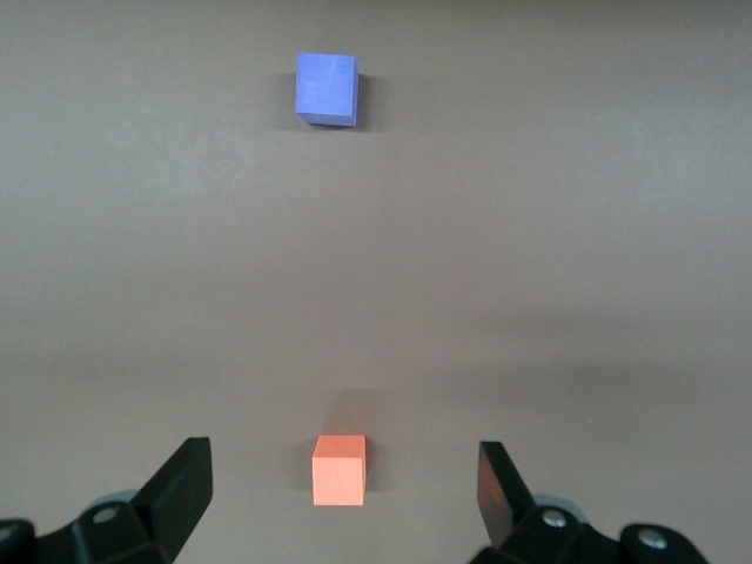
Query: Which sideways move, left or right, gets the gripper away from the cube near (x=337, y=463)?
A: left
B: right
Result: B
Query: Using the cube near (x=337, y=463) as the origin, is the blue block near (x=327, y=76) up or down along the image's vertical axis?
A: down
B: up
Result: B
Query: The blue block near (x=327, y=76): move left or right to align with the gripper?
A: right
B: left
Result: A
